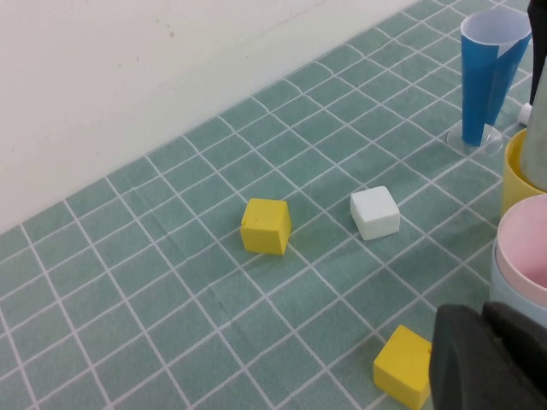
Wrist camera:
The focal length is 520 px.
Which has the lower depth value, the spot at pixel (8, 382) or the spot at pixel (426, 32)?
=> the spot at pixel (8, 382)
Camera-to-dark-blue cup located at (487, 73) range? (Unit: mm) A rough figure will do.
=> 454 millimetres
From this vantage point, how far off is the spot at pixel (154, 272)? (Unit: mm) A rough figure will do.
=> 483 millimetres
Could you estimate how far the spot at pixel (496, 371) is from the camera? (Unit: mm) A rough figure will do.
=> 84 millimetres
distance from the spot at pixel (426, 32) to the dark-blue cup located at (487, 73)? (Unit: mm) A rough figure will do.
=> 269 millimetres
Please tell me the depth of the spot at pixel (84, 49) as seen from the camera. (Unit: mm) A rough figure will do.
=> 501 millimetres
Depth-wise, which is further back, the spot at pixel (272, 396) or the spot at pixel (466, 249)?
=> the spot at pixel (466, 249)
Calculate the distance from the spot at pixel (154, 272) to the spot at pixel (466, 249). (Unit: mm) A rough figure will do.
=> 279 millimetres
